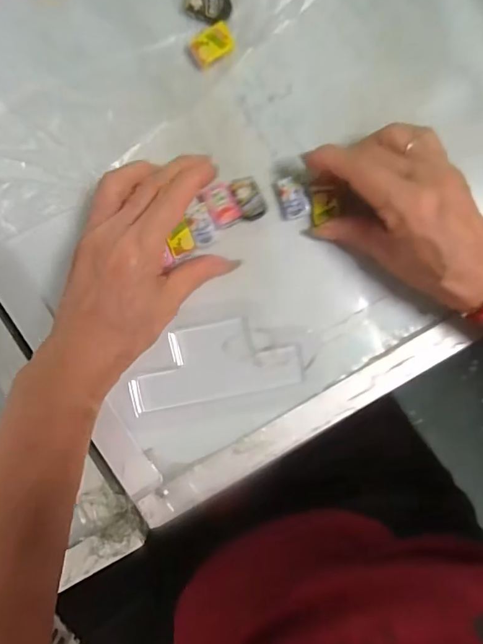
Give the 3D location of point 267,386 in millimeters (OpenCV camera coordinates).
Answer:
(18, 45, 330)

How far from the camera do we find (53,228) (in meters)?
0.324

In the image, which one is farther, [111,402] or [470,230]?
[111,402]

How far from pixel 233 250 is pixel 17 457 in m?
0.176

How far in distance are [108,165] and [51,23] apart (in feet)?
0.301

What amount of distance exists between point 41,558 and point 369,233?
0.846ft

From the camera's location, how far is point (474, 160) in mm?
313

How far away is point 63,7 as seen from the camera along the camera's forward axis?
31.4 cm

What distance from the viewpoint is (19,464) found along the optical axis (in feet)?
0.795

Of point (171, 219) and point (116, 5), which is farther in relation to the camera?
point (116, 5)

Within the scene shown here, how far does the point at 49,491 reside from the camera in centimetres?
24.6

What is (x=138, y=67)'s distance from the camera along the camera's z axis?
0.319 meters

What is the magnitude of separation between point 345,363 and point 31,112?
26.1 cm

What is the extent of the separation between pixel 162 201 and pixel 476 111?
21.7 cm

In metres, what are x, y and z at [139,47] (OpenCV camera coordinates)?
(-0.064, -0.175, 0.318)

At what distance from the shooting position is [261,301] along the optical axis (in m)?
0.326

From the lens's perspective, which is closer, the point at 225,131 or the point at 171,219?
the point at 171,219

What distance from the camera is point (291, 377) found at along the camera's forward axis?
0.329 metres

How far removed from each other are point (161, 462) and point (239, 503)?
0.138m

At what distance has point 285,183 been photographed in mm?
314

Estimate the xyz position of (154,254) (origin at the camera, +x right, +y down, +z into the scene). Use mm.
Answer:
(-47, -36, 262)
